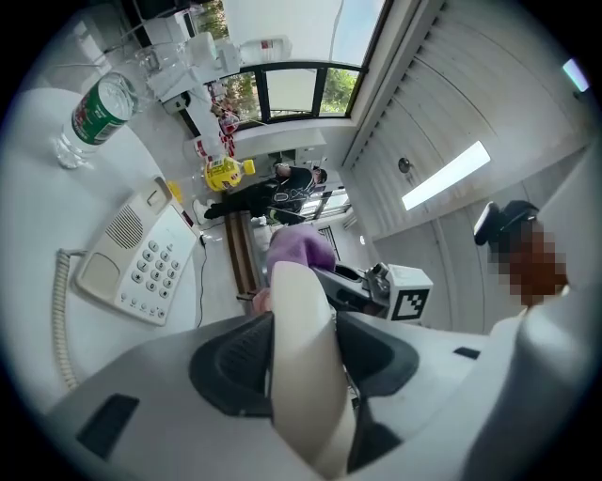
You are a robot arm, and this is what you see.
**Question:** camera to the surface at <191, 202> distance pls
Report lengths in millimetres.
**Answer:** ~1316 millimetres

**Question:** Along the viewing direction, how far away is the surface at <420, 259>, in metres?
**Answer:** ~1.892 metres

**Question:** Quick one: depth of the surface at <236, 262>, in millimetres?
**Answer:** ~2141 millimetres

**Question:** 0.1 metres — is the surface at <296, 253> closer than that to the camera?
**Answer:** no

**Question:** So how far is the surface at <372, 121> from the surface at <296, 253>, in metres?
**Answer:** ~2.964 metres

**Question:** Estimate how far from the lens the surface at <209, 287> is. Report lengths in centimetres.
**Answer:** ~133.2 centimetres

